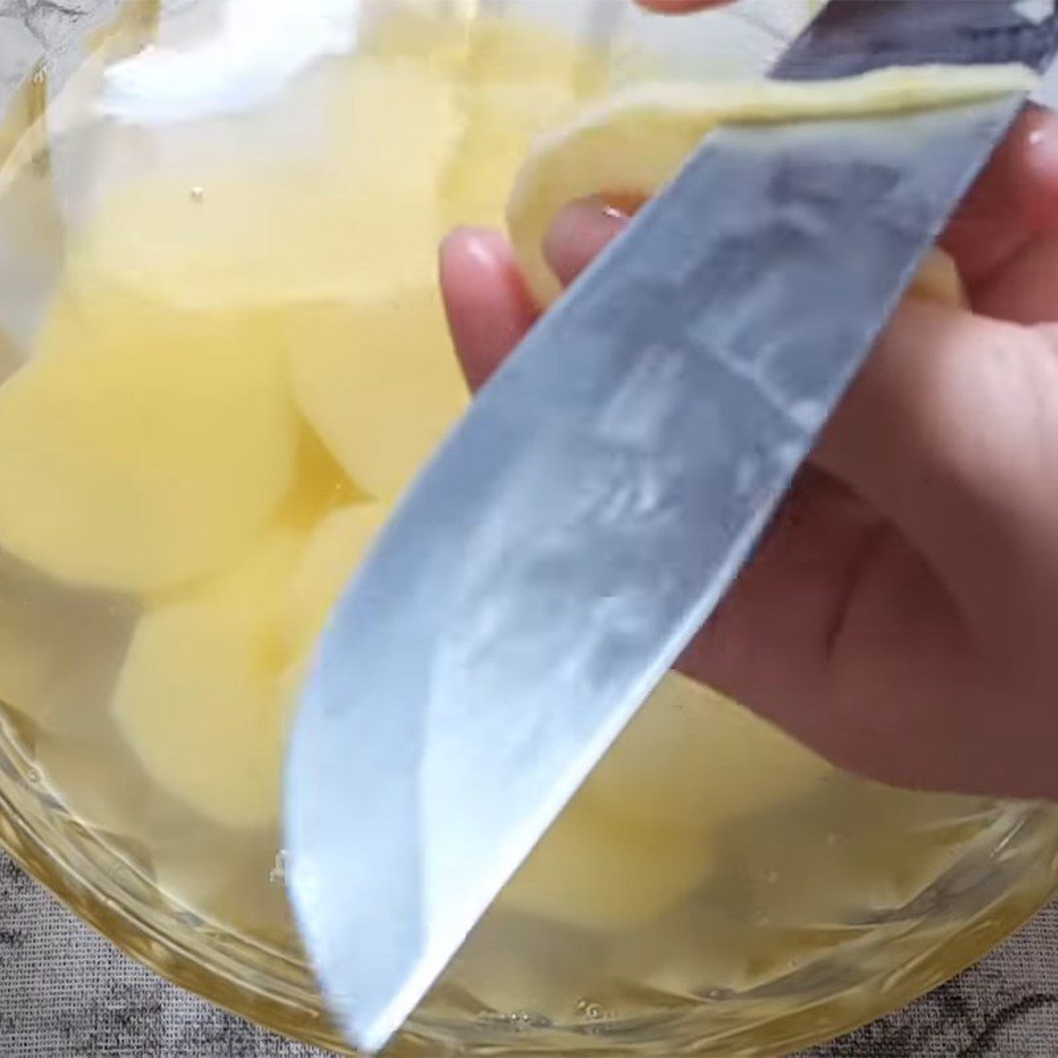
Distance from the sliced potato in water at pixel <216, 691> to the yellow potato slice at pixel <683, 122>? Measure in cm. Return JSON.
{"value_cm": 11.9}
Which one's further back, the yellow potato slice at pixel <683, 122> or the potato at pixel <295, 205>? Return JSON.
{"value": "potato"}
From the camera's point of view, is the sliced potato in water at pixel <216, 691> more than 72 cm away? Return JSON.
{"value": false}
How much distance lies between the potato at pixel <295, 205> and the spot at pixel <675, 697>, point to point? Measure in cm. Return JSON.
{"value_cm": 10.4}
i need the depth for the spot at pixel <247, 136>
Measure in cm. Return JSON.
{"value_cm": 40.9}
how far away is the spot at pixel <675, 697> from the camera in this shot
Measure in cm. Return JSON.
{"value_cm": 38.3}
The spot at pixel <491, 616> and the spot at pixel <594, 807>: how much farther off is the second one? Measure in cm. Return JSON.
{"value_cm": 7.4}
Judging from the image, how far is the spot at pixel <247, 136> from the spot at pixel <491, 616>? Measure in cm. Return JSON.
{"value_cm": 13.6}
